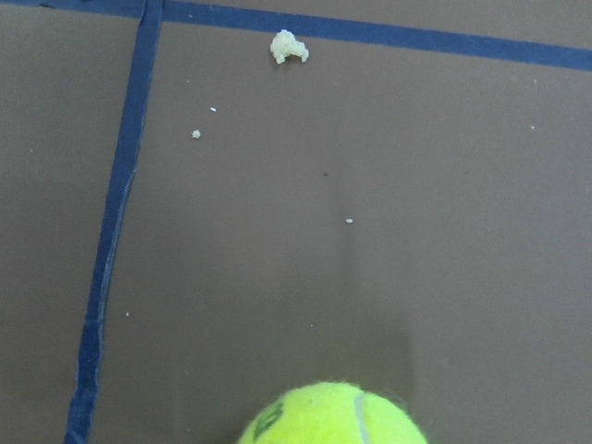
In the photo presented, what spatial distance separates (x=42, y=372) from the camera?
0.564ft

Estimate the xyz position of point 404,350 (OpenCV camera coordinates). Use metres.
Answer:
(0.044, 0.051, 0.174)

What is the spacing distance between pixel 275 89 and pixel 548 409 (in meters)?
0.174

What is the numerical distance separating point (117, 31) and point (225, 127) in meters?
0.065

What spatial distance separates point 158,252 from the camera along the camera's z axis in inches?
7.01

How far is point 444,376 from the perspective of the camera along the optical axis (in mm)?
173

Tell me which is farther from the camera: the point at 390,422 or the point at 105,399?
the point at 105,399

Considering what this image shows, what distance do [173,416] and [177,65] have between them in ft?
0.482

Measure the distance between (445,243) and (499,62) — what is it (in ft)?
0.277

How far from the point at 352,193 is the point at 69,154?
0.121m

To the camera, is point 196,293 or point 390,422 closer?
point 390,422

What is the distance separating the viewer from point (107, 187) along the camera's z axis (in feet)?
0.594

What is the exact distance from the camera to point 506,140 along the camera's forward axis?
185 millimetres

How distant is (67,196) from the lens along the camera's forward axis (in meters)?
0.180

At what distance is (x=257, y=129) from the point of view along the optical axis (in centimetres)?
18.5

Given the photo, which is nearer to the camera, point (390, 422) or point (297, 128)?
point (390, 422)

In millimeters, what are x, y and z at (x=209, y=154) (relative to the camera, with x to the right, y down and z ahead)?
(-37, -29, 183)

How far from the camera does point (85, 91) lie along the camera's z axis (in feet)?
0.610

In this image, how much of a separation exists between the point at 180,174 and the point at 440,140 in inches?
4.41

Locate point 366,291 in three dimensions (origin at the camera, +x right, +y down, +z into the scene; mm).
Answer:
(29, 28, 177)

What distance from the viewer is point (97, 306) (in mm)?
175
